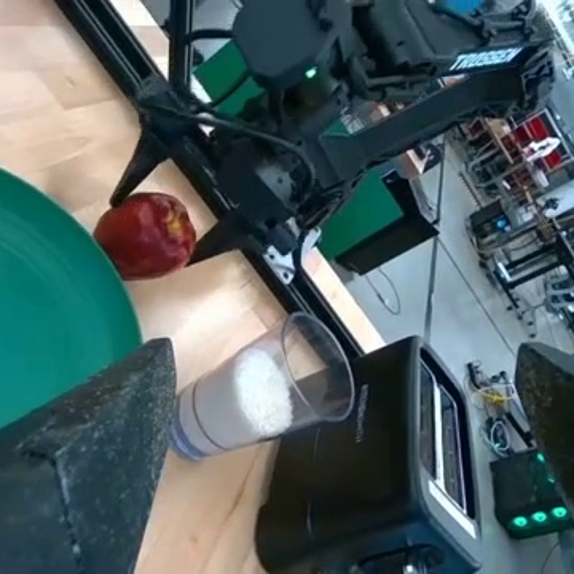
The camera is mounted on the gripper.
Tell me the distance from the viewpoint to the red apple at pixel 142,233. 41.0 cm
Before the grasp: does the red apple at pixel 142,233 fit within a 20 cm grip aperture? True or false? true
